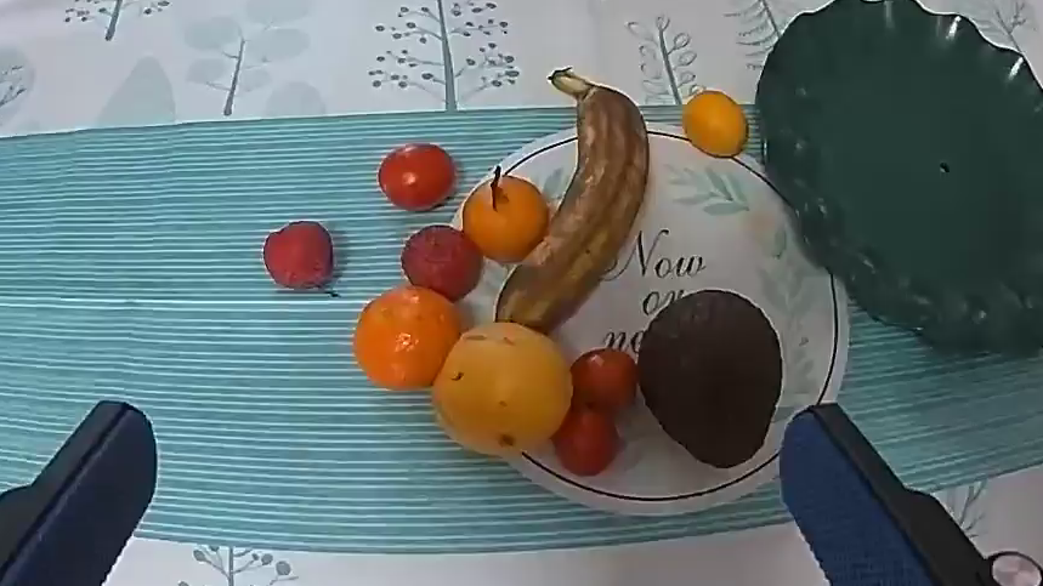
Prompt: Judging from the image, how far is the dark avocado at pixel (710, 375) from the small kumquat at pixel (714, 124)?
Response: 14.6 cm

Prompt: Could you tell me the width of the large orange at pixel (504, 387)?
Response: 5.2 cm

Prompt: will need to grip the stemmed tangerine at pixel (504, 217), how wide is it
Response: 3.9 cm

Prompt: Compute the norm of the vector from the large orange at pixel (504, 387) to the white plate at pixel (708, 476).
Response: 10.7 cm

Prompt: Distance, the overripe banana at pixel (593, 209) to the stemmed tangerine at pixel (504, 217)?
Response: 4.0 cm

